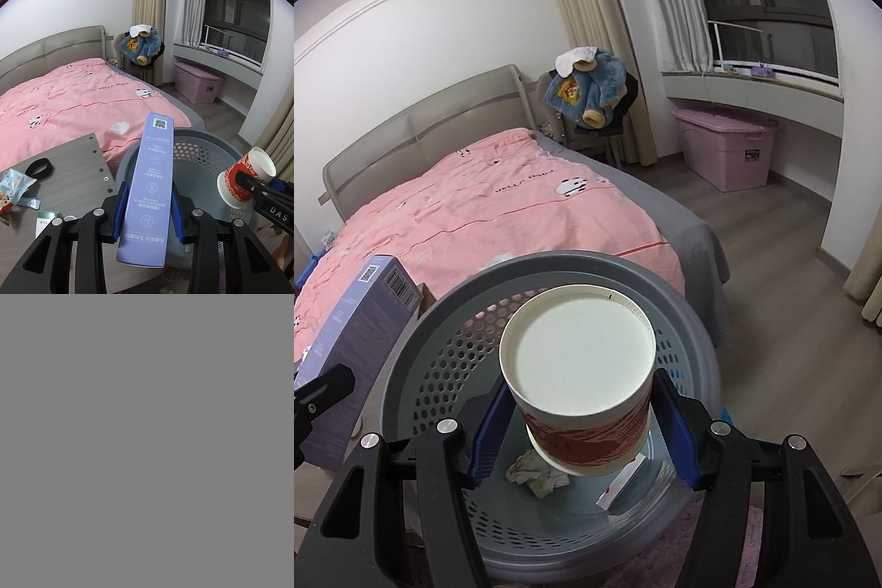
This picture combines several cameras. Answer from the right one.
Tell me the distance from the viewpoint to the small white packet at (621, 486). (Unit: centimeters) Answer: The small white packet at (621, 486) sits about 29.5 centimeters away.
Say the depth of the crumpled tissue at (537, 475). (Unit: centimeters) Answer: It's 30.1 centimeters away.
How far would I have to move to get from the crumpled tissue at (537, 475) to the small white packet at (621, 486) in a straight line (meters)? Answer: approx 0.110 meters
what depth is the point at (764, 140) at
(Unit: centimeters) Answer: Roughly 125.6 centimeters.
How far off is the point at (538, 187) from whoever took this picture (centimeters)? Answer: That's 72.0 centimeters.
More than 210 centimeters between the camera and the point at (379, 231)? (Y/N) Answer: N.
